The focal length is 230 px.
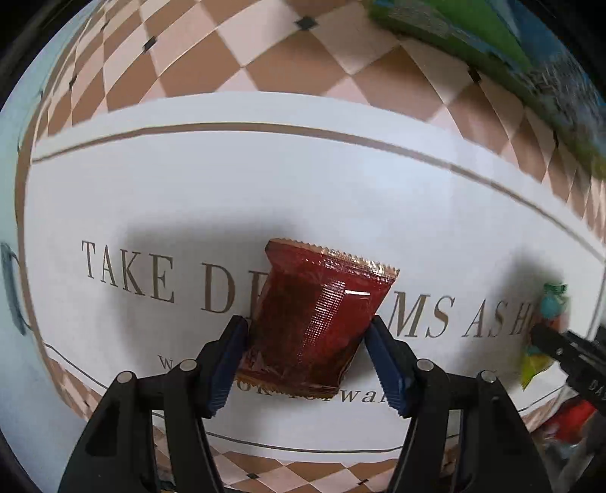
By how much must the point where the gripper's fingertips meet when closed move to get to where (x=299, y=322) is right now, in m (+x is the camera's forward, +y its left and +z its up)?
(-0.036, 0.001, 0.007)

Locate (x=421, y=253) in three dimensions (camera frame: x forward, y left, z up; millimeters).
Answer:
(98, -54, 2)

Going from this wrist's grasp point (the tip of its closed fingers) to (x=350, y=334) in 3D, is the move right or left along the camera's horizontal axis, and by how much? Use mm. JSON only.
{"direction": "right", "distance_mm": 21}

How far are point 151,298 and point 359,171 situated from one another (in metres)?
0.122

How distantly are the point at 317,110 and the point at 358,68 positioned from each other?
3.4 cm

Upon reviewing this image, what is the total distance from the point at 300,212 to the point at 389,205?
0.038 meters

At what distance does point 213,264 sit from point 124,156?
0.079m

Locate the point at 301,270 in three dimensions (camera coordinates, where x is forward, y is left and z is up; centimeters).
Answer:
(9.2, 0.1, -0.5)

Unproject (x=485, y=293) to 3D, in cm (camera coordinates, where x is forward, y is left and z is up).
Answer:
(10.2, -10.4, -2.1)

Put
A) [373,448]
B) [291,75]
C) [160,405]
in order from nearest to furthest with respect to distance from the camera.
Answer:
[160,405]
[291,75]
[373,448]

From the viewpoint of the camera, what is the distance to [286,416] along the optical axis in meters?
0.114

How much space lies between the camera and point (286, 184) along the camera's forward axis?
3.64 inches

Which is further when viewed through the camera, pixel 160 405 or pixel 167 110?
pixel 167 110

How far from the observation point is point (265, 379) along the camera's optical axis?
0.098 m

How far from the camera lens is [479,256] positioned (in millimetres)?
98

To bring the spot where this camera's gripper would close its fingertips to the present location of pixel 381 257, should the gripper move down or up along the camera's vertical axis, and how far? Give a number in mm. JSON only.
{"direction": "up", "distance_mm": 34}

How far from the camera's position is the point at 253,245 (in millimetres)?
99

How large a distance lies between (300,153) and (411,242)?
6.2 centimetres

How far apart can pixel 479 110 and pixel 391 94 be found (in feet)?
0.190

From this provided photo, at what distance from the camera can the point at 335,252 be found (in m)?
0.092

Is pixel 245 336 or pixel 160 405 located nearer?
pixel 160 405

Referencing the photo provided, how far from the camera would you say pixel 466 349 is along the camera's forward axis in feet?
0.362

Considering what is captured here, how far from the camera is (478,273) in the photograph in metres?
0.100

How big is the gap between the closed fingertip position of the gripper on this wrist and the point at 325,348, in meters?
0.036

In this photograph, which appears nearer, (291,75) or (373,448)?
(291,75)

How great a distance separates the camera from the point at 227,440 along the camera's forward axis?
0.398ft

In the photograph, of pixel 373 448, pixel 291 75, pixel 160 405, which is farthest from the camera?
pixel 373 448
